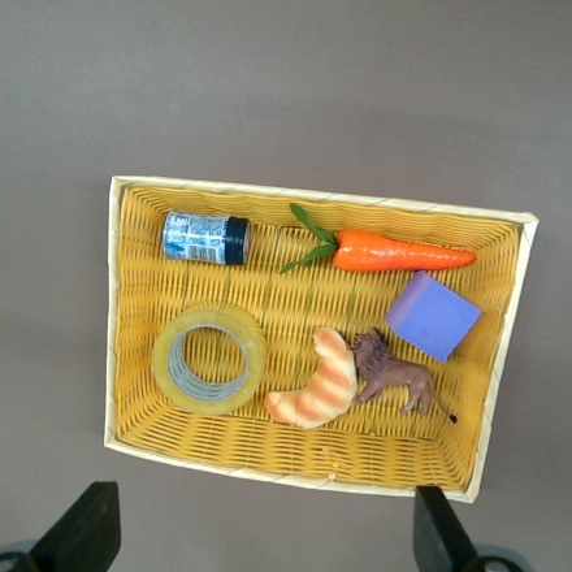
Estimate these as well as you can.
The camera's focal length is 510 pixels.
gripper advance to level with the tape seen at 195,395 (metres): 0.347
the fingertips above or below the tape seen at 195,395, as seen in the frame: below
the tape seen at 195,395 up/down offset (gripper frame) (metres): down: 0.064
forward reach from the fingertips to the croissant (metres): 0.355
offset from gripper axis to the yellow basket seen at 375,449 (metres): right: 0.091 / down: 0.131
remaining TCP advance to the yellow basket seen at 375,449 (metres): 0.370
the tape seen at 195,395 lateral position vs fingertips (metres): left: 0.098
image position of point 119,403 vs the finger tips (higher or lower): higher
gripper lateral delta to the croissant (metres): right: 0.021
